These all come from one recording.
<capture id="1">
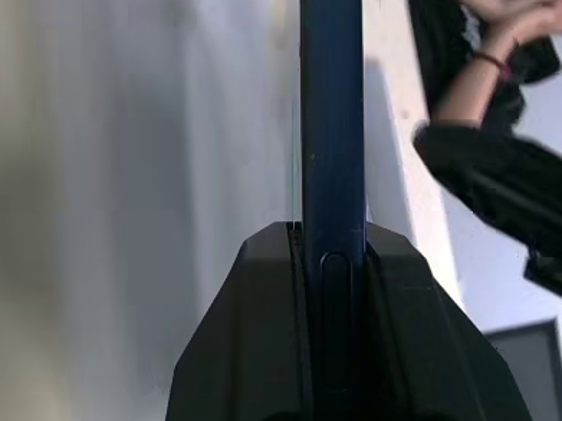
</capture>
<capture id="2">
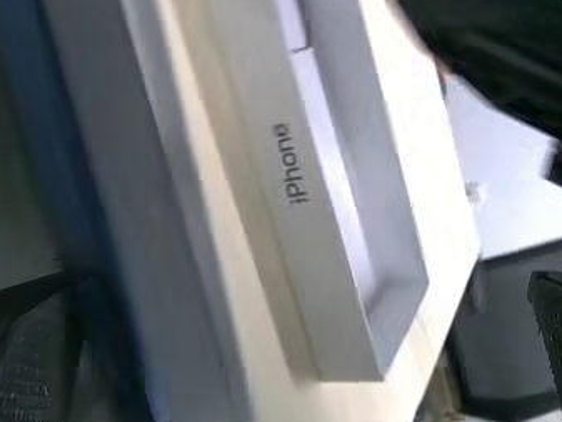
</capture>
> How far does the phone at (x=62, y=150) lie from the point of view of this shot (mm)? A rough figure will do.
91
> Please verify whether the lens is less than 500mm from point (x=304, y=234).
Yes
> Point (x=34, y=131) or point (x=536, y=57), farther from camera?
point (x=536, y=57)
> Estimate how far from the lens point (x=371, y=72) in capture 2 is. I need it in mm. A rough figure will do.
307
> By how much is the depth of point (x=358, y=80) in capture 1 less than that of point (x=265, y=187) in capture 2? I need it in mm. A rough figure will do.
169
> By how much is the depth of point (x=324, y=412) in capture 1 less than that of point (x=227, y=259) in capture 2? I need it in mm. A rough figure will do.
145
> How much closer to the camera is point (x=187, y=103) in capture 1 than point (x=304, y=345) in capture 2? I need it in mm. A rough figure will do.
70
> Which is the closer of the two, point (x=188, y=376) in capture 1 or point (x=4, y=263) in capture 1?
point (x=188, y=376) in capture 1
